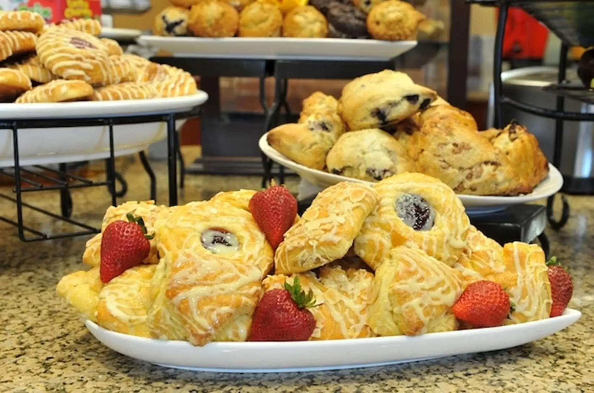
Query: Guess how far the blueberry scone @ (382,100) is from the lens.
Result: Approximately 37.7 inches
Query: What's the z-distance of the white serving plate @ (327,348) from the camera?
Result: Approximately 27.3 inches
Query: What is the depth value of the strawberry @ (123,247)?
Result: Approximately 29.0 inches
Query: What depth does the camera see the cinnamon scone @ (463,155) at?
Result: Approximately 36.6 inches
Query: Tell me the distance from the camera to the pile of pastry @ (306,265).
Result: Approximately 27.8 inches
Query: i need the depth for the point at (401,238)
Result: Approximately 28.7 inches
